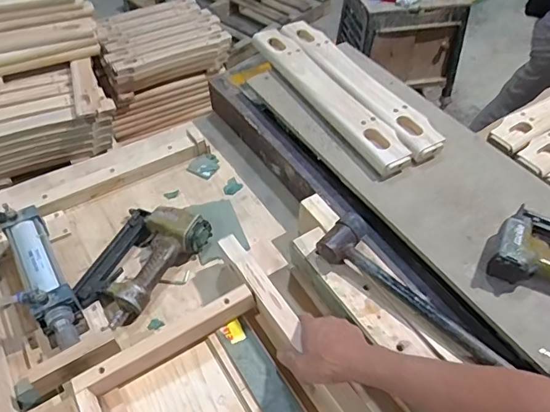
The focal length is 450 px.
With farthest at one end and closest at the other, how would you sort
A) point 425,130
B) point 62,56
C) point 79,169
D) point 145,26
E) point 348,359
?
point 145,26, point 62,56, point 79,169, point 425,130, point 348,359

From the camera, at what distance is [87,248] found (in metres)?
0.827

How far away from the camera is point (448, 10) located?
90.13 inches

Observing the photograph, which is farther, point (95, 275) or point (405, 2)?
point (405, 2)

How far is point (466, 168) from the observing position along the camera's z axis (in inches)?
31.43

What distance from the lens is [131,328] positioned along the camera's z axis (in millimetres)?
734

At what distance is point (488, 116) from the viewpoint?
2005 mm

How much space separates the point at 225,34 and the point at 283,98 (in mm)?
1236

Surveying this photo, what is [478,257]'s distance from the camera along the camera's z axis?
26.32 inches

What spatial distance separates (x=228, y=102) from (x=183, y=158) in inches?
6.41

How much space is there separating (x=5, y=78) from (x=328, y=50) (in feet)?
3.606

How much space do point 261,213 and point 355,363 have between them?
413 mm

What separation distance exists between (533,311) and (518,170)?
27.4 centimetres

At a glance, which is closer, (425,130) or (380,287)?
(380,287)

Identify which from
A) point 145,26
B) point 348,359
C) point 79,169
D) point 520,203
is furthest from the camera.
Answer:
point 145,26

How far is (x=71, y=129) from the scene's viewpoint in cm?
137.7

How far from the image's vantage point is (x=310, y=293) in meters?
0.773

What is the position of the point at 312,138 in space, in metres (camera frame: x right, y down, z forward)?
(0.071, -0.130, 0.865)

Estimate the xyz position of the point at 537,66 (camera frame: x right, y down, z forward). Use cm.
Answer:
(90.5, -48.1, 154.8)

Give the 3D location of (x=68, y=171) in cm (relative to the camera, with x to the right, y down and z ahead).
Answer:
(-43.6, -7.4, 94.8)

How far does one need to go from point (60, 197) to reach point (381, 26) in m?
1.828

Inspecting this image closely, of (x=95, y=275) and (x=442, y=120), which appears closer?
(x=95, y=275)

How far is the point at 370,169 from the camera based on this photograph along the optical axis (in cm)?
79.7
